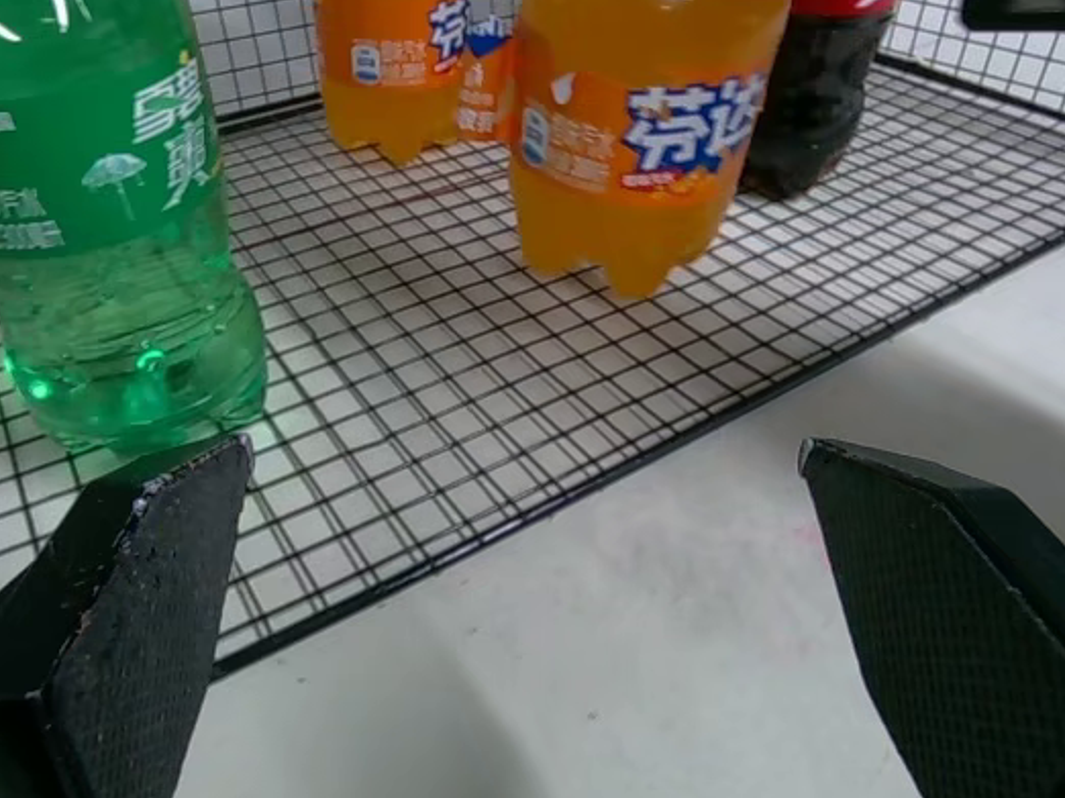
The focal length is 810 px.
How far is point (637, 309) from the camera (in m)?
0.259
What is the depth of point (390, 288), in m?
0.273
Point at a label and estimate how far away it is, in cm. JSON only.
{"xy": [70, 172], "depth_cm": 15.3}
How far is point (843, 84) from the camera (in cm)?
28.1
